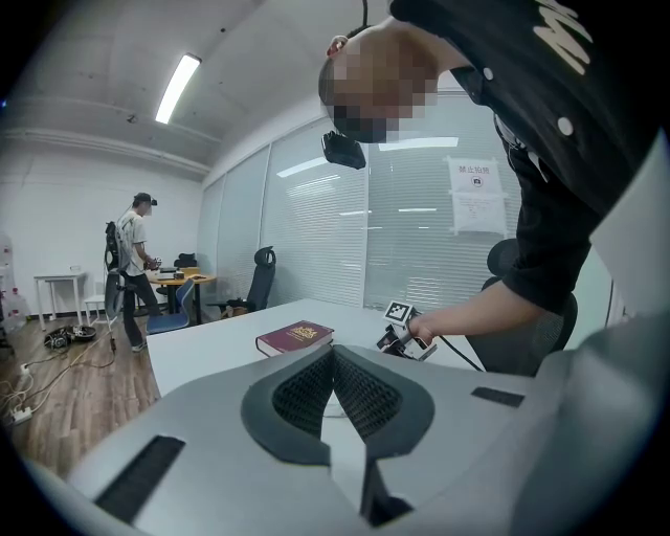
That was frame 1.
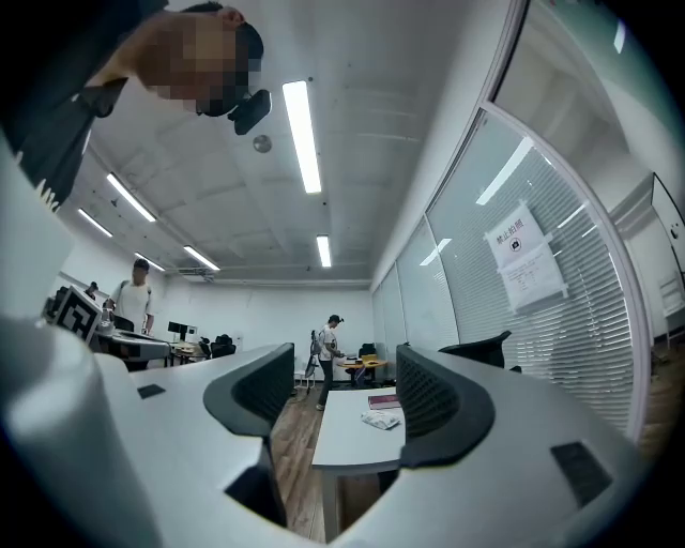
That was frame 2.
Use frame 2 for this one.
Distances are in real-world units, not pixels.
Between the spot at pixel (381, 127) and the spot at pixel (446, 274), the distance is 81 inches.
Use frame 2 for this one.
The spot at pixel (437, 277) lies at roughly 54 inches from the camera.
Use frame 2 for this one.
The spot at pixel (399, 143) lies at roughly 76 inches from the camera.
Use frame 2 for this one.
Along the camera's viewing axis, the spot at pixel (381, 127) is 69 inches out.
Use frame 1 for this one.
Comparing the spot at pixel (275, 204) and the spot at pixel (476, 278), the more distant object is the spot at pixel (275, 204).
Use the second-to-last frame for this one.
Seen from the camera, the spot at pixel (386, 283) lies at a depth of 38 inches.
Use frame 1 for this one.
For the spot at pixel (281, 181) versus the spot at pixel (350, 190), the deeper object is the spot at pixel (281, 181).
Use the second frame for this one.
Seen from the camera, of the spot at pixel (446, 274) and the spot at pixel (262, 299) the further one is the spot at pixel (262, 299).
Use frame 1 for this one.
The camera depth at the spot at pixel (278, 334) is 19 inches.
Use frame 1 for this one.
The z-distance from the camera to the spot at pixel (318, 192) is 46 inches.
